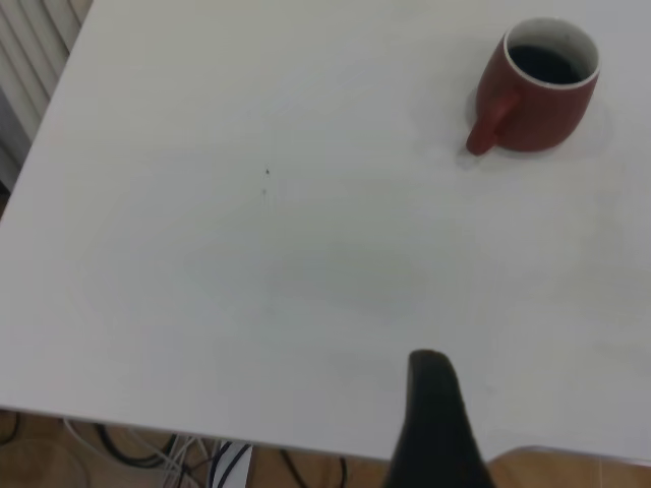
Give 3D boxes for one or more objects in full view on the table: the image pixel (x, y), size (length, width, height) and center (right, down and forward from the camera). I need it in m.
- red mug: [519, 109]; [0.105, 0.087, 0.087]; [0.177, -0.133, 0.542] m

